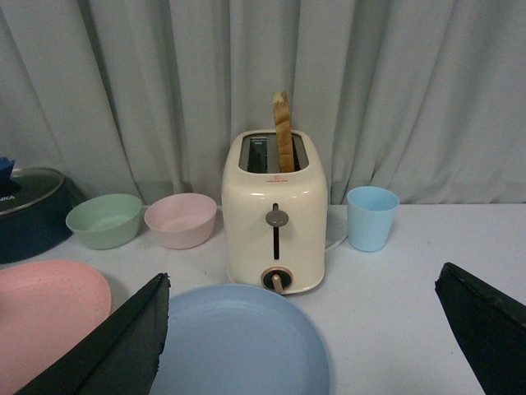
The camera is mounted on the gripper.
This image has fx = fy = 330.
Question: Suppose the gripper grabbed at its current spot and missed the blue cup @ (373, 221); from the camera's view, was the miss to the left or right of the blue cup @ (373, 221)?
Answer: left

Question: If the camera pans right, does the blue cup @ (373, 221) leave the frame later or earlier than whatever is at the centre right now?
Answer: later

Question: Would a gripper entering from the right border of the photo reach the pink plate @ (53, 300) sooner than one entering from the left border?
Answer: no

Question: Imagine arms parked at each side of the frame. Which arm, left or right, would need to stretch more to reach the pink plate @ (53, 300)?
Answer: right

